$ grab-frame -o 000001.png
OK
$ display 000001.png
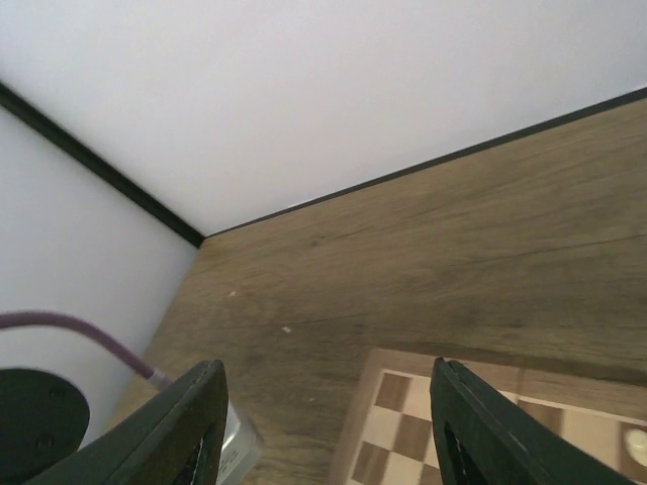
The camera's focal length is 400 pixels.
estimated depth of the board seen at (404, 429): 12.6 inches
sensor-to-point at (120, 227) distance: 32.9 inches
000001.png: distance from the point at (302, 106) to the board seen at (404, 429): 17.3 inches
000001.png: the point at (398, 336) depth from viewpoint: 16.2 inches
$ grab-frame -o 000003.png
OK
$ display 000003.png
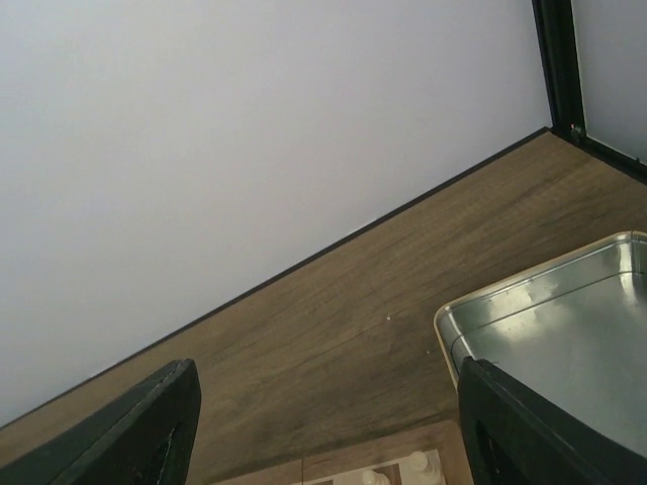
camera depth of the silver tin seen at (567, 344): 13.2 inches
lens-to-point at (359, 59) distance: 19.2 inches
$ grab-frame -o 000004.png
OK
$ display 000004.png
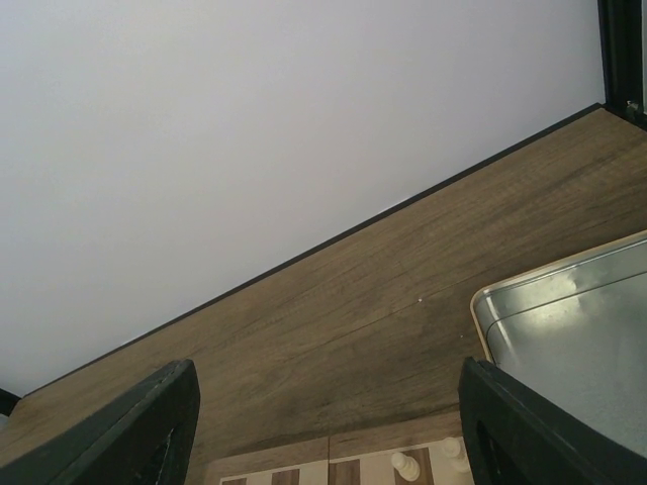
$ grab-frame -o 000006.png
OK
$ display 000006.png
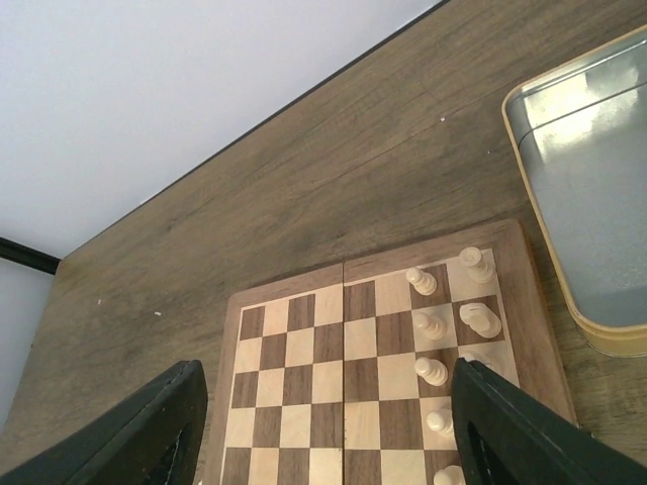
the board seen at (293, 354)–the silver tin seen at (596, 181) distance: 10.5 inches
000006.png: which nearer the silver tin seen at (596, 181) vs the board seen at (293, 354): The silver tin
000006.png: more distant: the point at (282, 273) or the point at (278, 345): The point at (282, 273)
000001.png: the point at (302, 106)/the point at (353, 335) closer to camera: The point at (353, 335)
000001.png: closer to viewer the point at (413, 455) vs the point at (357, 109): The point at (413, 455)
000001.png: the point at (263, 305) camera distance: 23.7 inches
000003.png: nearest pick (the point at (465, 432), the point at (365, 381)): The point at (465, 432)
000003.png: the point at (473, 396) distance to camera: 3.4 inches
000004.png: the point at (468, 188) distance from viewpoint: 20.7 inches
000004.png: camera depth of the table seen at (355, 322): 18.4 inches
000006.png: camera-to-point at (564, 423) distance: 2.4 inches
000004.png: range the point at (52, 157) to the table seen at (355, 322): 17.7 inches
